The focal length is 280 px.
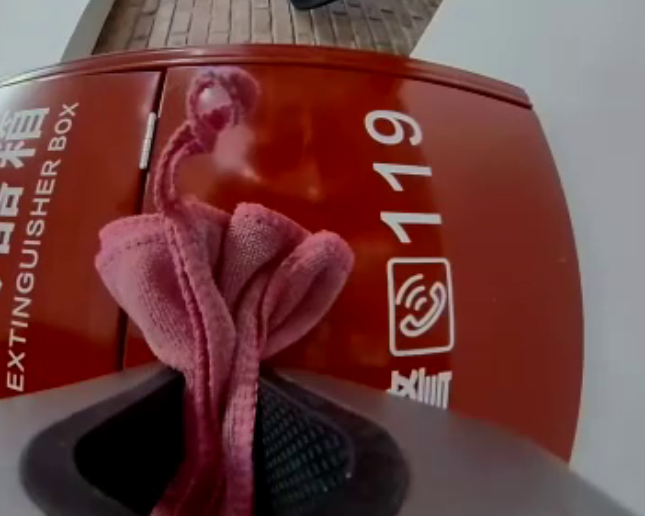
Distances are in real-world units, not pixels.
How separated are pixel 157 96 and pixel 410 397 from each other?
21.3cm

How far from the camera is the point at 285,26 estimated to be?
2.138ft

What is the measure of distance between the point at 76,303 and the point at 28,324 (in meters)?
0.032

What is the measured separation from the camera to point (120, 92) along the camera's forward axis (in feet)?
0.390

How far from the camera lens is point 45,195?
96 mm

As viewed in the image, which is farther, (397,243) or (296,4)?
(296,4)

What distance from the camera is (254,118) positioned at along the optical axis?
13.9 centimetres

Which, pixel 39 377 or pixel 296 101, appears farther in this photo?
pixel 296 101

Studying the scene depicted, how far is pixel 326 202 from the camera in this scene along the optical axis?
0.140 m

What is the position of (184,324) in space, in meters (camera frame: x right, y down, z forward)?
(-0.047, 0.025, 0.088)

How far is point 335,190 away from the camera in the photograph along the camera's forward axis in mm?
142

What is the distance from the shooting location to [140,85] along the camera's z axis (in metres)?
0.124

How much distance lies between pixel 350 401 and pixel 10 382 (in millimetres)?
162

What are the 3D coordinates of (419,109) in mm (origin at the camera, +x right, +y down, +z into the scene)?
(67, -91, 170)

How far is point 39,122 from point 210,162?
0.121 metres

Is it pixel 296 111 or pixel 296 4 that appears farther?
pixel 296 4

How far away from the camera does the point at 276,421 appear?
0.282 feet
